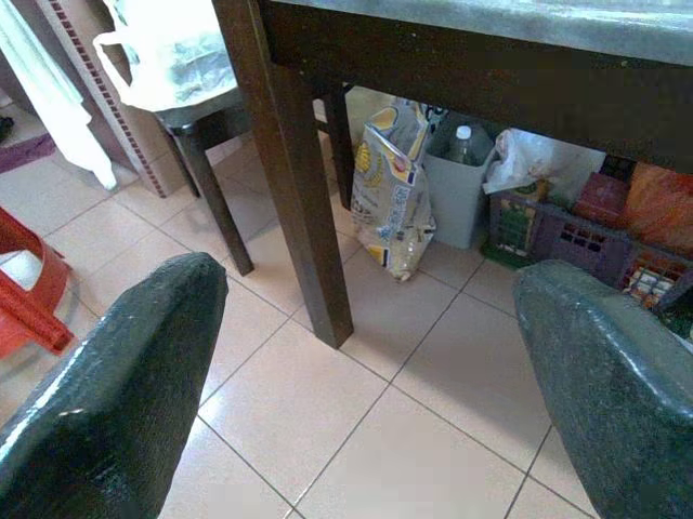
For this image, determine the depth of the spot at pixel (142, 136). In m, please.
The camera is 1.222 meters from the spot at pixel (142, 136).
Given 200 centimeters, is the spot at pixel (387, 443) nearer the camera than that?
yes
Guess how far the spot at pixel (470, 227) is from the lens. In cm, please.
102.1 centimeters, roughly.
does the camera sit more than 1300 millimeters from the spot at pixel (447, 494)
no
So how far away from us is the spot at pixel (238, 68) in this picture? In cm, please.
Roughly 50.7 centimeters.
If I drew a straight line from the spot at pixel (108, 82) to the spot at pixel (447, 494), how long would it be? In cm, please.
Around 119.6 centimeters.
